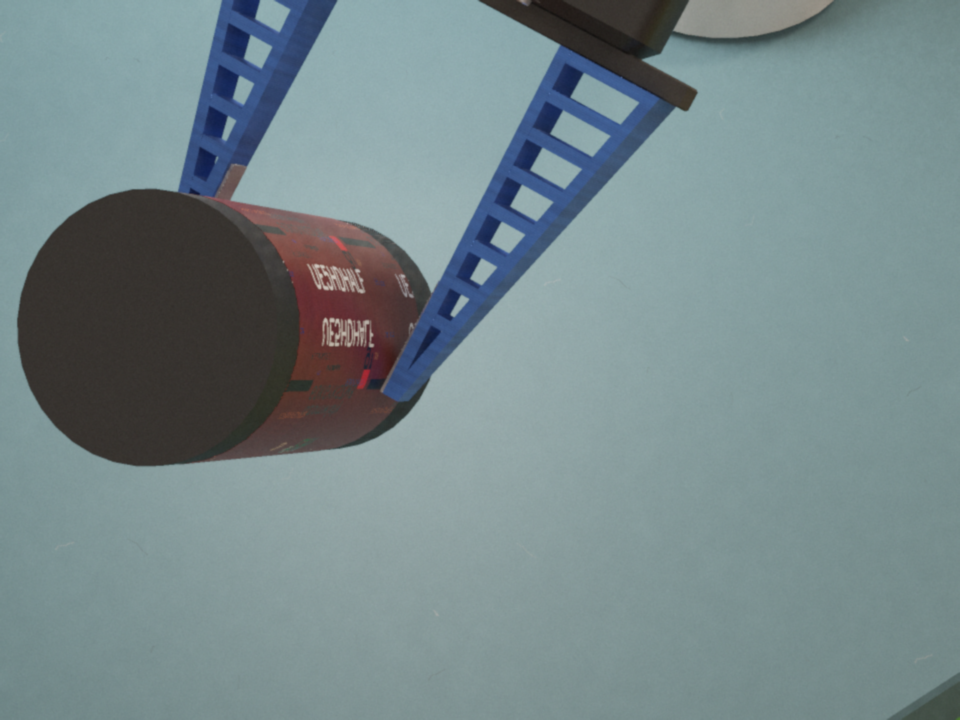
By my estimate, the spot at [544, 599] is 95 cm from the camera.
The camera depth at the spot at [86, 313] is 59 cm.
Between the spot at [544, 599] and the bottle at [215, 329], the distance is 39 cm.
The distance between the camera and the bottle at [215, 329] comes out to 58 cm.
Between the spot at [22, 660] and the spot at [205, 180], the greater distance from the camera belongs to the spot at [22, 660].
